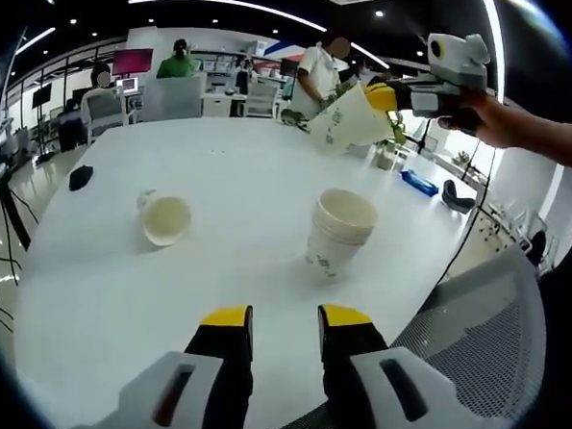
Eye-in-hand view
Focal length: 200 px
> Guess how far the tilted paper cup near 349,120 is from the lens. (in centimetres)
18.7 centimetres
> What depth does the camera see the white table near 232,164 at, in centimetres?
50.7 centimetres
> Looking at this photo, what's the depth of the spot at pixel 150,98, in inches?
42.3 inches
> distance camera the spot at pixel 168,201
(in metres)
0.228 metres
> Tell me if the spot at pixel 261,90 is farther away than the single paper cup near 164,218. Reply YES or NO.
YES
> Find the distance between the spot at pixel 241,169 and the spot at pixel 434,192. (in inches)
28.0 inches
